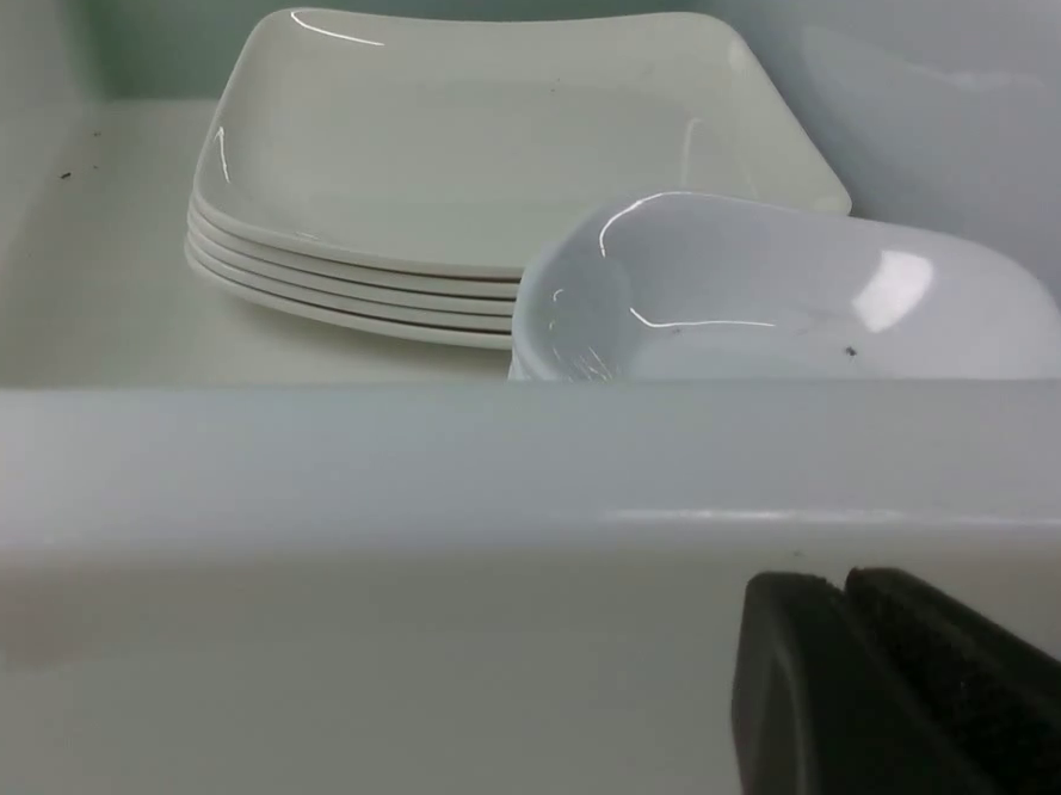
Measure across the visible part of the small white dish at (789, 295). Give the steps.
Physical size ≈ 12.6 cm
Opposite edges: (521, 287), (1040, 284)
Apparent size = √((1040 − 521)² + (287 − 284)²) = 519 px
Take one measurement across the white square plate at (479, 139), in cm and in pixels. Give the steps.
Physical size ≈ 23.5 cm
Opposite edges: (207, 142), (815, 148)
Apparent size = √((815 − 207)² + (148 − 142)²) = 608 px
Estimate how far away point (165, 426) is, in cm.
13.3
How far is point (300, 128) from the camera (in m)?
0.466
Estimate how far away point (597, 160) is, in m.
0.465
